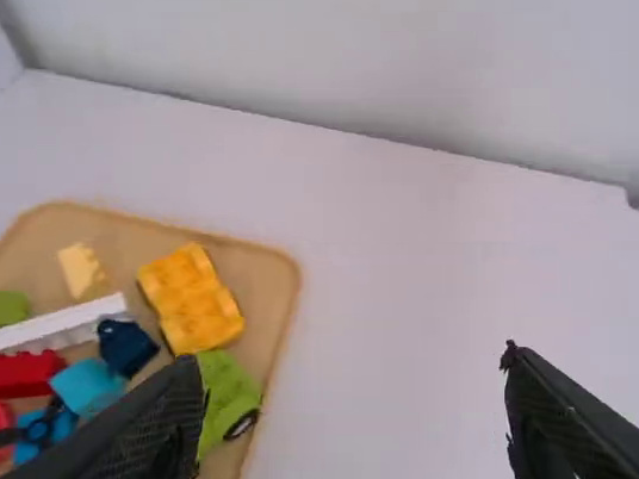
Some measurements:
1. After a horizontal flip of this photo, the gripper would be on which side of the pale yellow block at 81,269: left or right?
left
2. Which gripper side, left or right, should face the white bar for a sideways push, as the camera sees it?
left
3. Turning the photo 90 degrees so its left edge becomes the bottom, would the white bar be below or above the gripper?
below
